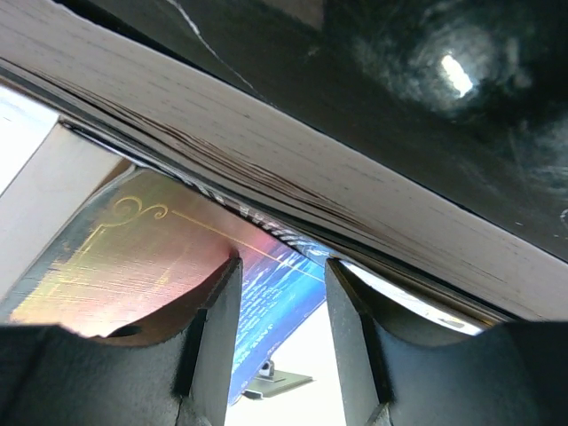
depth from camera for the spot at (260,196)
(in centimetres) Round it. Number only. 7
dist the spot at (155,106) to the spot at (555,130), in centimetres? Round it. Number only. 7
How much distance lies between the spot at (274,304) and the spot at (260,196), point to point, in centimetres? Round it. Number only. 13
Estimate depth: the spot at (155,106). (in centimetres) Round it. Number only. 7
